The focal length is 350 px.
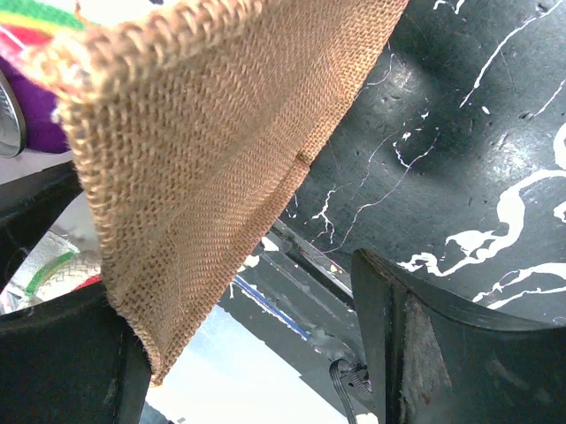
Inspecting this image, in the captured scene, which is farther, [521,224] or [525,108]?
[521,224]

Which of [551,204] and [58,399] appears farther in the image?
[551,204]

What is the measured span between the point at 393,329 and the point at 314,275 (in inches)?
6.62

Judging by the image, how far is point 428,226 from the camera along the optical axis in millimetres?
198

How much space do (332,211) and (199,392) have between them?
16.72 inches

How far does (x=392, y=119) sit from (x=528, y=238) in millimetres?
93

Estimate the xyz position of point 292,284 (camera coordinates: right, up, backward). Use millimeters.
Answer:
(7, -57, -284)

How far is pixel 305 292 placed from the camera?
0.282 meters

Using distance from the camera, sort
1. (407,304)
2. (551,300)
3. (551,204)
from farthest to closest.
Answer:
(551,300) > (551,204) > (407,304)

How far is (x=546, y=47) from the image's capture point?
13.4cm

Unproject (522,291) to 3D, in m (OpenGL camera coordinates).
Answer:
(0.134, -0.043, -0.193)

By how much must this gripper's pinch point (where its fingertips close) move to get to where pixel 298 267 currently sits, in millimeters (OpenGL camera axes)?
(20, -24, -121)

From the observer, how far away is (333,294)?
0.882ft

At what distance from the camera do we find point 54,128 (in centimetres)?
12.9

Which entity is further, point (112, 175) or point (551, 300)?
point (551, 300)

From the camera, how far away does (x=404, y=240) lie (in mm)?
210

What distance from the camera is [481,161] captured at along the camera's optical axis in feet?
0.547

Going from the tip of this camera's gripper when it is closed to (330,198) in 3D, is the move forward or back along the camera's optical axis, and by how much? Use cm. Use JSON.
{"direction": "forward", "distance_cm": 6.9}

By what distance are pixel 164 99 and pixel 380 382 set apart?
10.4 centimetres

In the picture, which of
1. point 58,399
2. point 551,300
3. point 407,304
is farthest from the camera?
point 551,300

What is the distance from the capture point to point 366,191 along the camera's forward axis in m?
0.204

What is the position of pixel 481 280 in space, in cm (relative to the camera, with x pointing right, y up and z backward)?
(11.5, -3.8, -20.1)

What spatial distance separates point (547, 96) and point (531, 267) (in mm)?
90

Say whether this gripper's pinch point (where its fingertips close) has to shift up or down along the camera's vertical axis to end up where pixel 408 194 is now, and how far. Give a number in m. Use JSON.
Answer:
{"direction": "up", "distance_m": 0.028}

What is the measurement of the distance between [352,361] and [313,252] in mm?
117

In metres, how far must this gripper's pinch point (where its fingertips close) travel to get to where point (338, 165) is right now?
0.081

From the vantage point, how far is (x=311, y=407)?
1.236 ft
